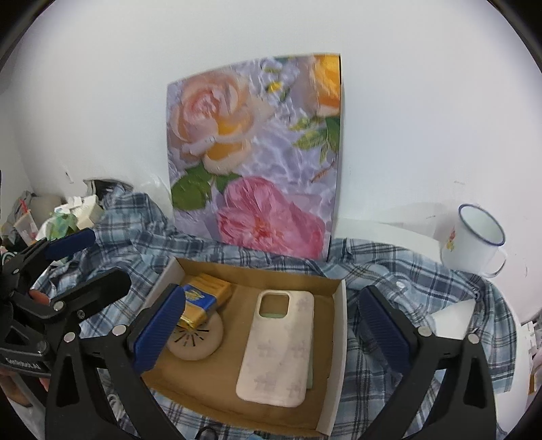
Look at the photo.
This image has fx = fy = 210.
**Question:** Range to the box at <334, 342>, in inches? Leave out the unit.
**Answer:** 8.1

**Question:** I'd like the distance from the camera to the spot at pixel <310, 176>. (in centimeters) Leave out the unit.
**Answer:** 26.6

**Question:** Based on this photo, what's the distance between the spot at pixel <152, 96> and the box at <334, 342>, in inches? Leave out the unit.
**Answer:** 21.1

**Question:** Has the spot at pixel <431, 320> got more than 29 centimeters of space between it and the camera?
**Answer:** No.

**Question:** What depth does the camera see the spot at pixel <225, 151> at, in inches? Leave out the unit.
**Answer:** 11.6

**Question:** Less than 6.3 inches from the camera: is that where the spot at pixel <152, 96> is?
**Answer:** No.

